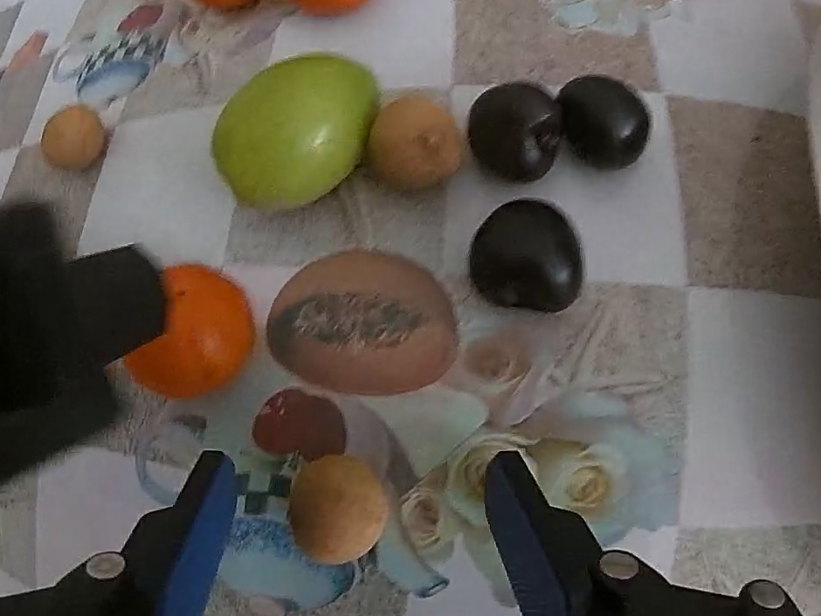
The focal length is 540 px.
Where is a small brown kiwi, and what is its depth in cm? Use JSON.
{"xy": [413, 144], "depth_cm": 12.8}
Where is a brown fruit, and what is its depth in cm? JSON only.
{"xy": [341, 508], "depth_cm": 11.4}
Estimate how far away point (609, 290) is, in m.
0.127
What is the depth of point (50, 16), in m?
0.235
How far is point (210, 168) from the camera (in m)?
0.171
